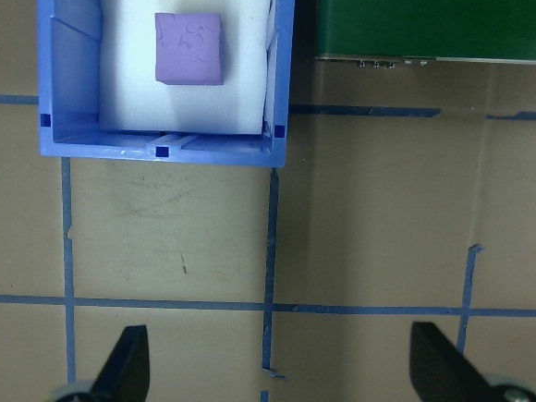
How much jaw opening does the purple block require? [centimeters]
5.3
